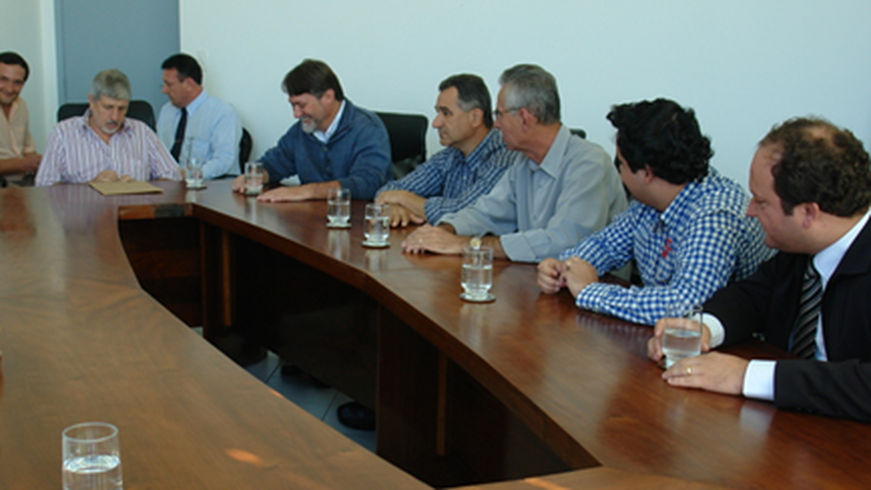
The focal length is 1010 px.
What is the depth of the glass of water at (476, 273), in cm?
277.9
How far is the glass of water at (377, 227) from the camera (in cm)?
357.4
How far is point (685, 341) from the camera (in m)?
2.193
